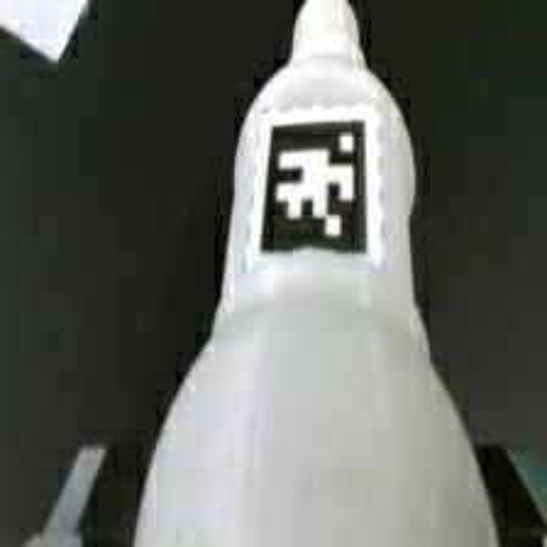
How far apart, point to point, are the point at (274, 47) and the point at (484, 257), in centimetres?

8.3 centimetres.

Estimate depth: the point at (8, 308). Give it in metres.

0.108 metres.

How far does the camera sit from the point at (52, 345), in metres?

0.106 metres.

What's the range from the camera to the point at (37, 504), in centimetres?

9.6 centimetres.

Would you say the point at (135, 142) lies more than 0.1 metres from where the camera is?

Yes.

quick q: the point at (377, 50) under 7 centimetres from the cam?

No.

